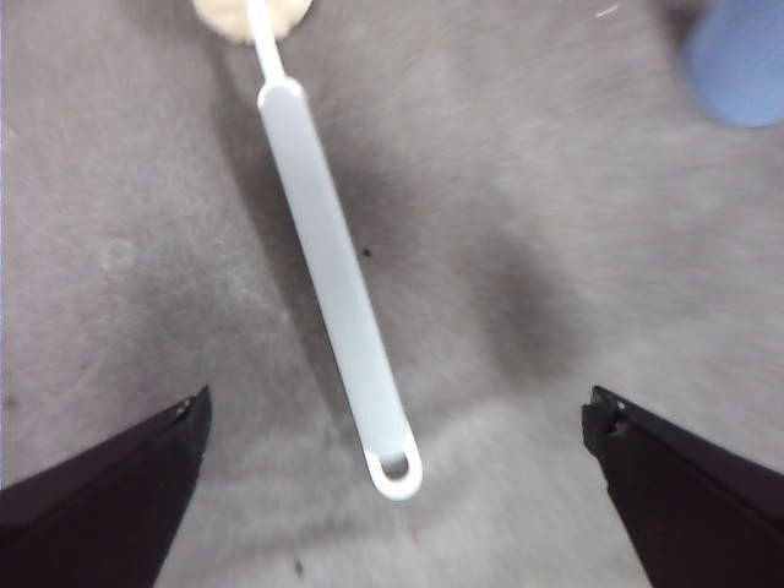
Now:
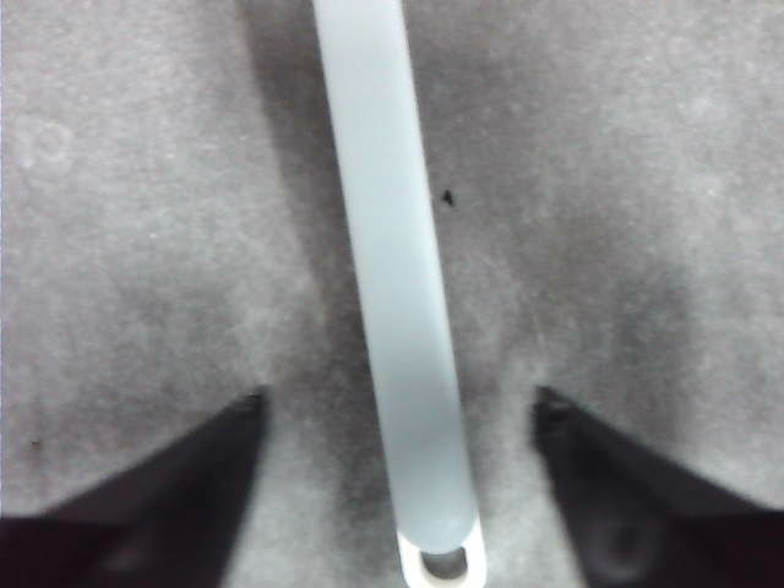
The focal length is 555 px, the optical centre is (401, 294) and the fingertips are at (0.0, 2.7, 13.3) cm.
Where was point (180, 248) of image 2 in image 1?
[207, 303]
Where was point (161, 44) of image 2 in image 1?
[181, 186]
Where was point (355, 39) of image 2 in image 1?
[300, 170]
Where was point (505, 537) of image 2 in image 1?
[431, 448]
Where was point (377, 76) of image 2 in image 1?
[317, 191]
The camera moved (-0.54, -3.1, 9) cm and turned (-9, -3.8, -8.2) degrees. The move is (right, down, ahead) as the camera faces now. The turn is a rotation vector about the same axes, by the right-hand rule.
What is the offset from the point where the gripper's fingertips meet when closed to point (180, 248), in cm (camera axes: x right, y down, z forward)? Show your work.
Match in image 1: (207, 303)
Lens distortion: small
Without the rotation = (207, 303) rotated by (9, 3.8, 8.2) degrees = (252, 191)
Disparity in x = 252 - 180 = 72 px
Pixels from centre = 252 - 401 = -149 px
Depth = (focal length * move right - pixels from centre * move ahead) / disparity = (555 * (-0.54) - (-149) * 9) / 72 = (-299.7 - (-1341)) / 72 = 1041.3 / 72 = 14.5 cm
Right of the camera = (x - centre x) * depth / focal length = (180 - 401) * 14.5 / 555 = -5.8 cm
Down from the camera = (y - centre y) * depth / focal length = (248 - 294) * 14.5 / 555 = -1.2 cm
Offset = (right, down, depth) - fingertips = (-5.8, -1.2, 14.5) - (0.0, 2.7, 13.3) = (-5.8, -3.9, 1.2) cm
Between the fingers? no
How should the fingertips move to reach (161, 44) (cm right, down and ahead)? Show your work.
Match in image 1: (181, 186)
Lens distortion: small
Without the rotation = (181, 186) rotated by (9, 3.8, 8.2) degrees = (237, 67)
Disparity in x = 237 - 161 = 76 px
Pixels from centre = 237 - 401 = -164 px
Depth = (focal length * move right - pixels from centre * move ahead) / disparity = (555 * (-0.54) - (-164) * 9) / 76 = (-299.7 - (-1476)) / 76 = 1176.3 / 76 = 15.5 cm
Right of the camera = (x - centre x) * depth / focal length = (161 - 401) * 15.5 / 555 = -6.7 cm
Down from the camera = (y - centre y) * depth / focal length = (44 - 294) * 15.5 / 555 = -7.0 cm
Offset = (right, down, depth) - fingertips = (-6.7, -7.0, 15.5) - (0.0, 2.7, 13.3) = (-6.7, -9.7, 2.2) cm
Between the fingers? no
